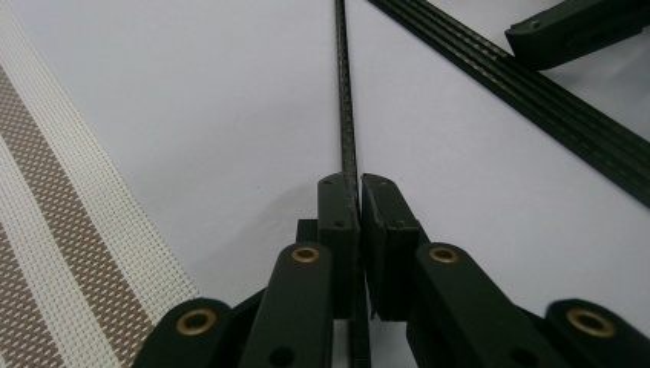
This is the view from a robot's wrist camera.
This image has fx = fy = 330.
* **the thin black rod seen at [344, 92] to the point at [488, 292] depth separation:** 0.078 meters
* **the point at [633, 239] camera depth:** 0.113 meters
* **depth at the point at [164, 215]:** 0.112 meters
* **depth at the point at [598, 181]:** 0.123 meters
